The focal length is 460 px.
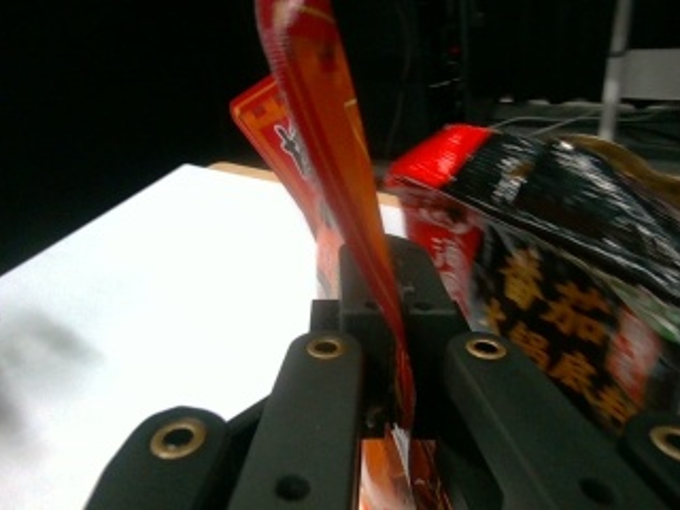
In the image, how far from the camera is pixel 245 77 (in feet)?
5.326

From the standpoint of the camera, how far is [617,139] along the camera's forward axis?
175.3 centimetres

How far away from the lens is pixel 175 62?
143.2 centimetres

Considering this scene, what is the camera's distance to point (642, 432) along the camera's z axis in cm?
5.6

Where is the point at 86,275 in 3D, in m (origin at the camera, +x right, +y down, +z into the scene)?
(-0.312, 0.025, 0.561)

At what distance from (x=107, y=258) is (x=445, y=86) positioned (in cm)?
154.9

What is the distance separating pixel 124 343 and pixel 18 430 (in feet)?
0.355

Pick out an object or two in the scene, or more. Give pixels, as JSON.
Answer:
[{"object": "orange-red snack packet", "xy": [330, 137]}]

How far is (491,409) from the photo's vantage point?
0.195 feet

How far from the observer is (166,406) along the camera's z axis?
1.249ft

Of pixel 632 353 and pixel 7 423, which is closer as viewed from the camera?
pixel 632 353

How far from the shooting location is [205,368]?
39.9 cm

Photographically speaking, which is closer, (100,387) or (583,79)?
(100,387)

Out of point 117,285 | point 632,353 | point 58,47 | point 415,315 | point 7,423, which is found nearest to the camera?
point 415,315

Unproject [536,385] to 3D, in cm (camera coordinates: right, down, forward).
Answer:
(2.7, 1.8, 6.4)

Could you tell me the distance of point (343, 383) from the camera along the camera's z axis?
0.063 meters

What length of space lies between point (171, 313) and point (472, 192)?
1.251ft

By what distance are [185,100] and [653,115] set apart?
175.6cm
